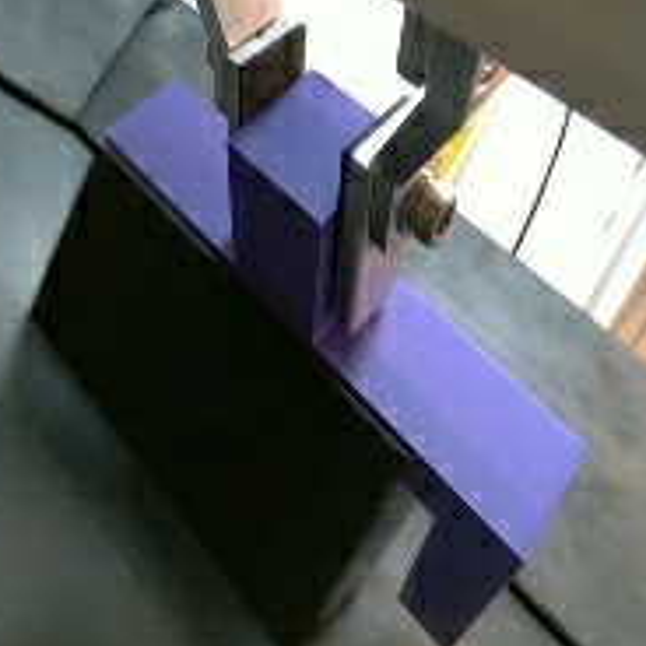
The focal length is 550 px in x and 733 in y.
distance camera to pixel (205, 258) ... 6.0 inches
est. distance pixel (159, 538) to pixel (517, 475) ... 3.5 inches
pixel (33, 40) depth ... 17.3 inches
